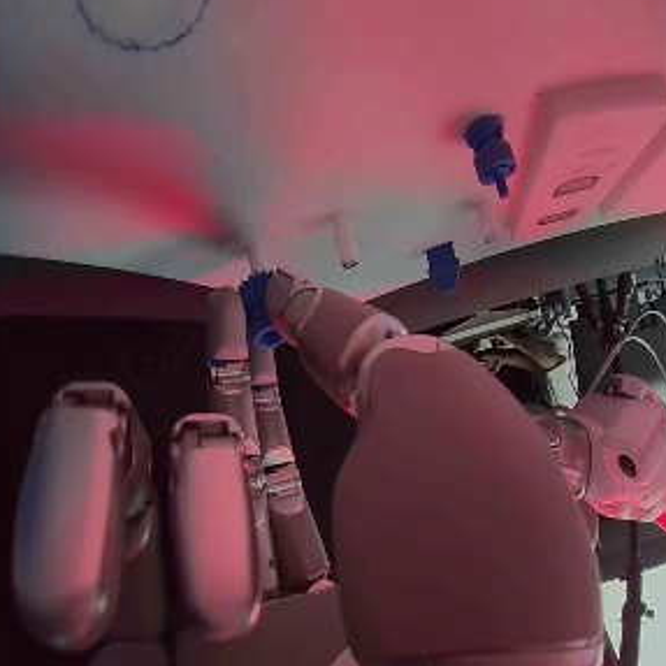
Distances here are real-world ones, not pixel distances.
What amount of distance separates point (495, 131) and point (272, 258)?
0.356 feet

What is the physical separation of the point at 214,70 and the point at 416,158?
0.07 meters

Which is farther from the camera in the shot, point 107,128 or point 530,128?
point 530,128

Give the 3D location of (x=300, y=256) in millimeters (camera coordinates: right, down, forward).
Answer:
(-17, -32, 163)

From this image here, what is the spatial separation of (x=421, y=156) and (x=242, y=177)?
0.06m

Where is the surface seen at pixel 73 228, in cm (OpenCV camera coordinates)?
(-8.0, -3.0, 7.8)

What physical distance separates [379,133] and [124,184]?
75 mm

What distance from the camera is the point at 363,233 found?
0.16 m

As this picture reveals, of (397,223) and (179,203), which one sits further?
(397,223)

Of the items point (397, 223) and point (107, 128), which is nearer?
point (107, 128)

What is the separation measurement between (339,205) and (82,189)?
9.3cm

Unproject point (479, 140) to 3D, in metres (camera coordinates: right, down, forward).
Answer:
(0.049, -0.055, 0.097)

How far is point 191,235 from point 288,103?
59 mm

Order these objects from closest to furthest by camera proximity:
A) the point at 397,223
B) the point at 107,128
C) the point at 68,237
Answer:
the point at 107,128
the point at 68,237
the point at 397,223

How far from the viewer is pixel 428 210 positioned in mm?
151

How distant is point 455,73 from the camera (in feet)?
0.24

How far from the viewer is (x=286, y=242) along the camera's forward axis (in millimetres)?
144

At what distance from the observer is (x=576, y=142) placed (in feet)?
0.30

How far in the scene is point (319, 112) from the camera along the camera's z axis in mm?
80

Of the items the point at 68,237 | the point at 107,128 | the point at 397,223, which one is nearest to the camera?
the point at 107,128

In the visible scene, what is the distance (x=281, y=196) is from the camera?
11.1cm

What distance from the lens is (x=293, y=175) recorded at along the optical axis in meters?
0.10

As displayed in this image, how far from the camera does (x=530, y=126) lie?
0.10 m
